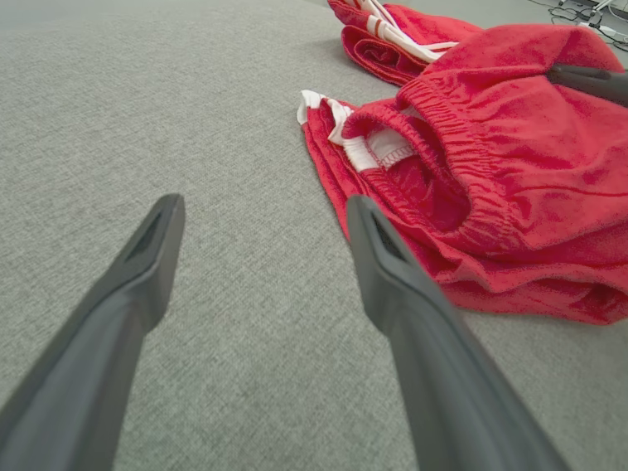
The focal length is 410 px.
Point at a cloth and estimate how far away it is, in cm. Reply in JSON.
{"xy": [528, 181], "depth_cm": 16.0}
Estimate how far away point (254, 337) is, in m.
0.14
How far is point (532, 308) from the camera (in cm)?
17.3
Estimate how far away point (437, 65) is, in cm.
21.6
